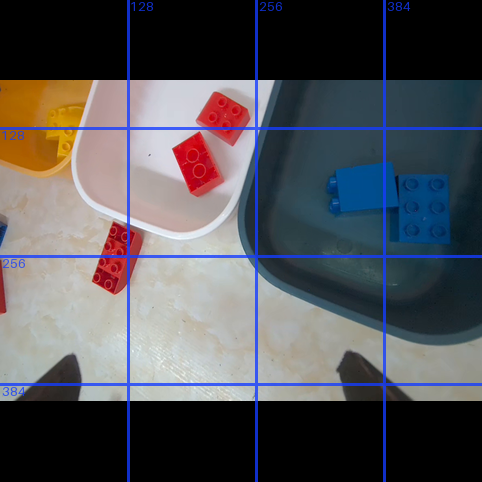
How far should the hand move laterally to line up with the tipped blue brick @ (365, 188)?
11.7 cm to the right
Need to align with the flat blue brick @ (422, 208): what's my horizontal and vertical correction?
15.7 cm to the right and 0.1 cm up
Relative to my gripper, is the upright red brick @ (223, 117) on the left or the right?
Right
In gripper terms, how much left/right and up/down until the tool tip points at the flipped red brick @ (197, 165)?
0.9 cm to the left and 0.9 cm up
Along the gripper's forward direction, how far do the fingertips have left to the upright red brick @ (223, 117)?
Around 21.1 cm
